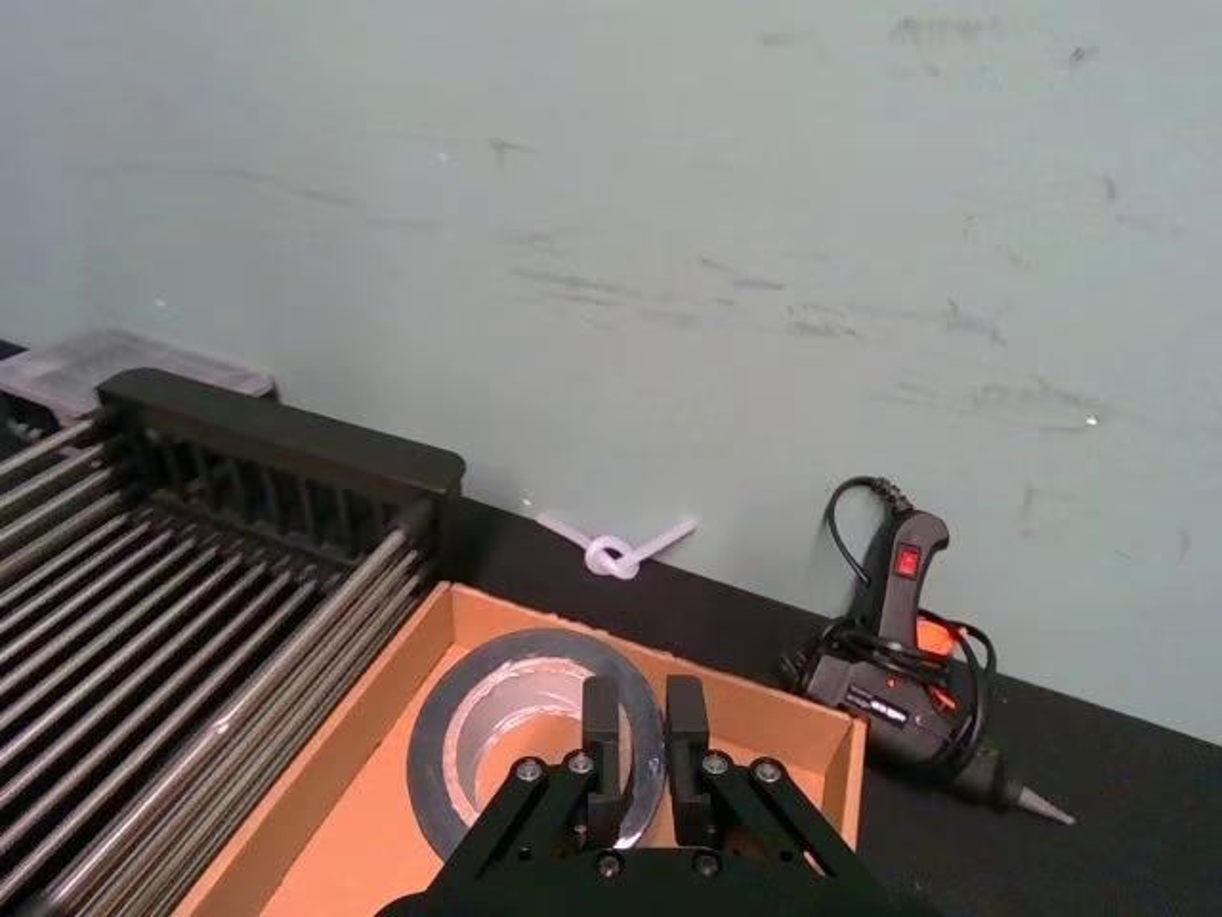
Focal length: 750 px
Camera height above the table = 30 cm
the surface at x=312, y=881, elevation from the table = 0 cm
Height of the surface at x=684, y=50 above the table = 27 cm
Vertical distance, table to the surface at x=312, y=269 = 13 cm
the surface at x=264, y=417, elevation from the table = 9 cm
